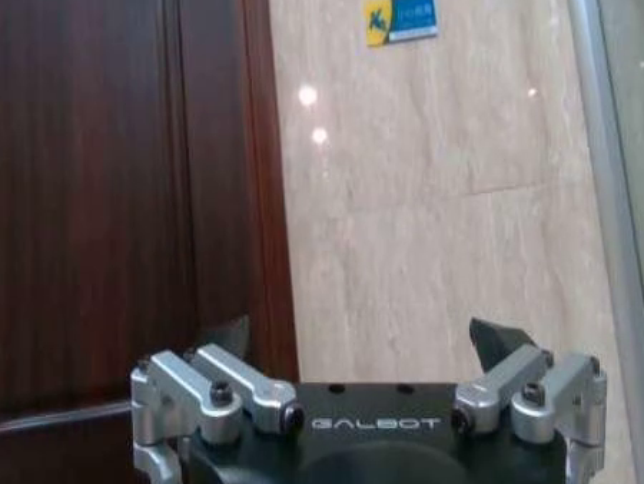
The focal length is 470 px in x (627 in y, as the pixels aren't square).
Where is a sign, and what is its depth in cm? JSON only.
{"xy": [404, 16], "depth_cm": 80.3}
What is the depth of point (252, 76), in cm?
76.9
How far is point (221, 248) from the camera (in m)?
0.851
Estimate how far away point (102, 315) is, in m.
0.844
